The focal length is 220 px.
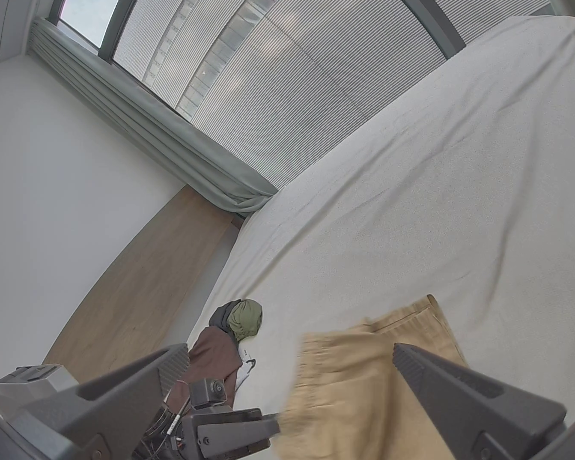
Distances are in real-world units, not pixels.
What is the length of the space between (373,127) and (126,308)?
1.331 meters

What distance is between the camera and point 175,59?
106.1cm

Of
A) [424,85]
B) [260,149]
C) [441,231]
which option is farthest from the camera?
[260,149]

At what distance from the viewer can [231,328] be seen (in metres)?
0.592

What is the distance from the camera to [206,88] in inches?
45.59

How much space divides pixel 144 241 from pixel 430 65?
68.79 inches

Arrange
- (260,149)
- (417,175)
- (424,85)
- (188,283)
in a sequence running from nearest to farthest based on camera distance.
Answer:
(417,175) < (424,85) < (188,283) < (260,149)

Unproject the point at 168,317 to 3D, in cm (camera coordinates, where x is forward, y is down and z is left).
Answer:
(92.0, 40.5, 55.7)

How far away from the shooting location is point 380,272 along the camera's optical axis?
1.195ft

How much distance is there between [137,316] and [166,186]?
81.9 cm

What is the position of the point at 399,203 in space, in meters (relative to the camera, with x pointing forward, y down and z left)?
(0.438, -0.057, -0.236)

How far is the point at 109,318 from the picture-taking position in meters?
0.752

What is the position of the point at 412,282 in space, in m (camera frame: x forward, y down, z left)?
(0.301, 0.078, -0.187)

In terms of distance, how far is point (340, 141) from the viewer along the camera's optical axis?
1.228 metres

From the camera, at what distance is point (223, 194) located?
4.466 ft

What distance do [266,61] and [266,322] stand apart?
1.241 m

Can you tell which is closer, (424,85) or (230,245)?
(424,85)

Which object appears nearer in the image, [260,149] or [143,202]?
[143,202]

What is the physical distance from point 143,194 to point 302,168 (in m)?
0.991

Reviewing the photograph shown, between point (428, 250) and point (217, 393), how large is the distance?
1.147 ft

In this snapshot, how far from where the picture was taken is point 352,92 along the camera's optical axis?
105.4 cm

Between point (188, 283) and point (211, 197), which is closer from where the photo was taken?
point (188, 283)

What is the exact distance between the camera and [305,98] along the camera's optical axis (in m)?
1.119
